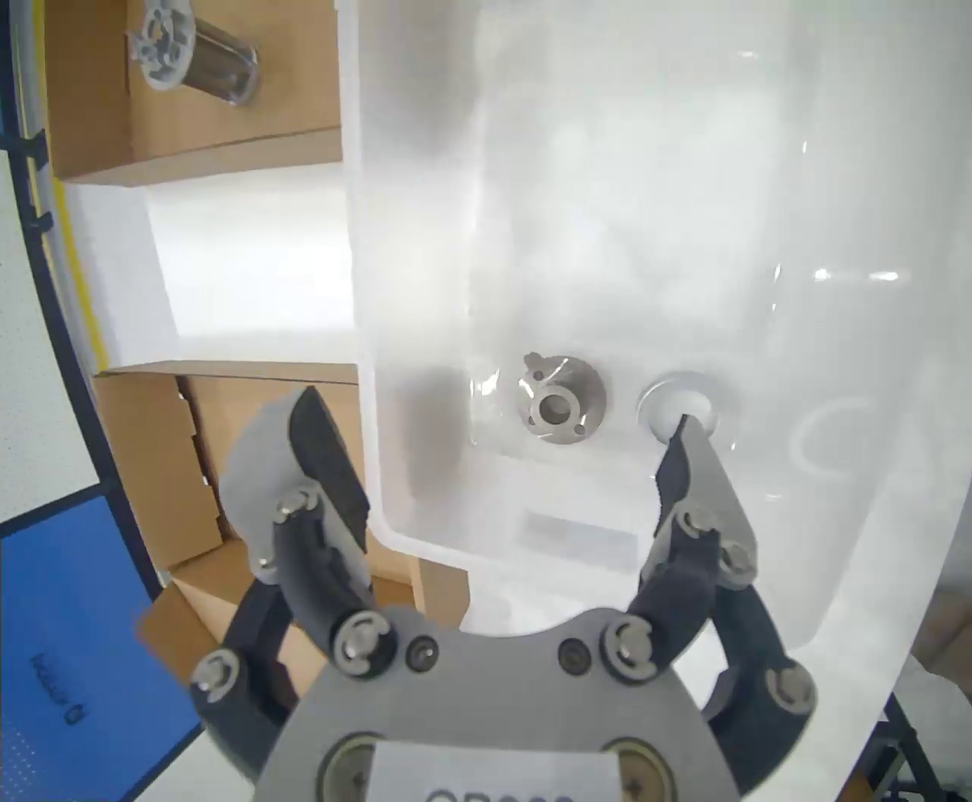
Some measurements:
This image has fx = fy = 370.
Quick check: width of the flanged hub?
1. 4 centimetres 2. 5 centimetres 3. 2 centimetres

2

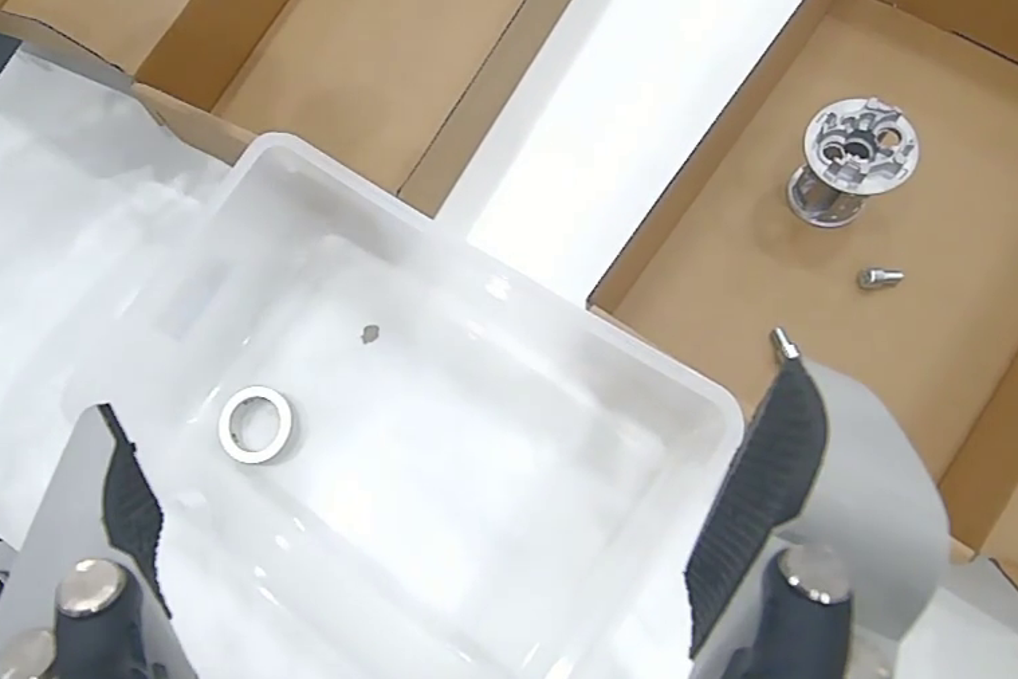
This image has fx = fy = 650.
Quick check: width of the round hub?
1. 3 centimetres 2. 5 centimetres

2

